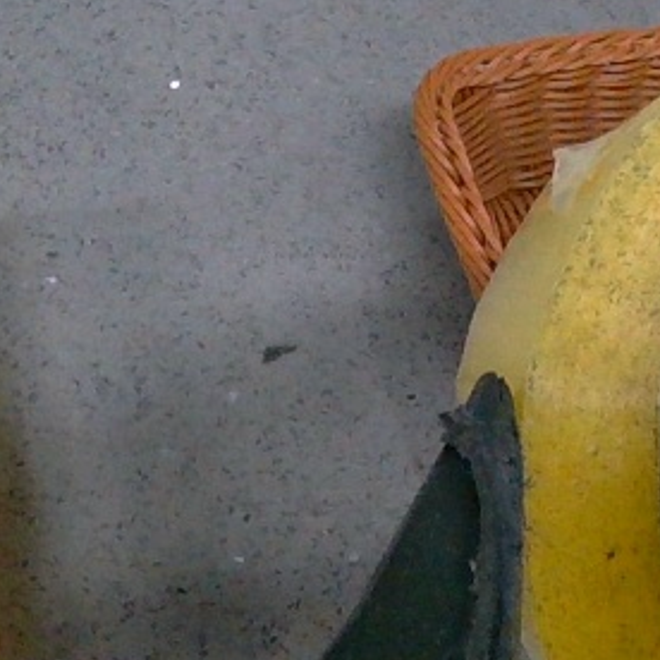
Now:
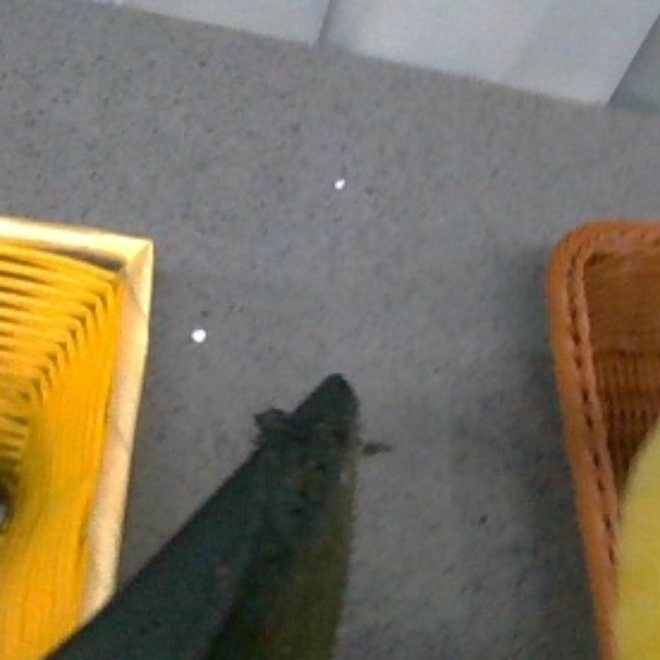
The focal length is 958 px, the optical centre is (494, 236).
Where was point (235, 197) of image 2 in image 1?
[58, 123]
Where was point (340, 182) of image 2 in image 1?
[176, 82]
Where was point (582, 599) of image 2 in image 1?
hidden
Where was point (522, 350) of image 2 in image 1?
[415, 214]
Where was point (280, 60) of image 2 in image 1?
out of view
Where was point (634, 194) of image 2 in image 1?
[501, 29]
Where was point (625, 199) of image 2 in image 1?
[492, 36]
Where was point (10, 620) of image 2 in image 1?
out of view
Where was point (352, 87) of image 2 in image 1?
out of view
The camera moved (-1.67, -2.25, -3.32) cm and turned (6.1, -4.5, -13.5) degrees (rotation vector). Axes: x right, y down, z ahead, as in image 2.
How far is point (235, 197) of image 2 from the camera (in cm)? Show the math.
In image 1: (58, 123)
Lens distortion: small
Without the rotation = (58, 123) rotated by (-6.1, 4.5, 13.5) degrees = (174, 141)
Shift in x = 174 - 235 = -61 px
Pixels from centre = 174 - 494 = -320 px
Depth = (focal length * move right - pixels from centre * move ahead) / shift = (958 * (-1.67) - (-320) * (-3.32)) / (-61) = (-1599.86 - 1062.4) / (-61) = -2662.26 / (-61) = 43.6 cm
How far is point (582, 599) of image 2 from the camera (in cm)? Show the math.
In image 1: hidden, so can't triangulate
Estimated depth ≈ 38.3 cm
